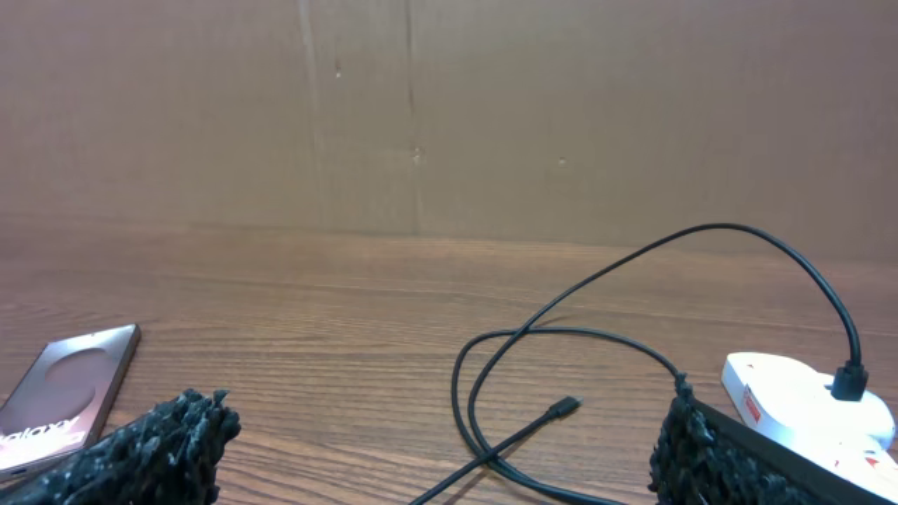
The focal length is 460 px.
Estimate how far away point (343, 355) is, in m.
0.414
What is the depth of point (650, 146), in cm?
55.2
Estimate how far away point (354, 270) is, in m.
0.566
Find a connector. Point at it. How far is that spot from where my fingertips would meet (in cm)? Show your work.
Where the fingertips would meet: pixel (443, 417), depth ≈ 9.5 cm
Connector: pixel (849, 383), depth ≈ 26.3 cm
Ahead = object depth − fingertip depth = 26.3 − 9.5 = 16.8 cm
Right of the fingertips ≈ 23.6 cm
Down from the fingertips ≈ 4.3 cm
Straight-line distance = √(ahead² + right² + down²) = √(16.8² + 23.6² + 4.3²) = 29.3 cm
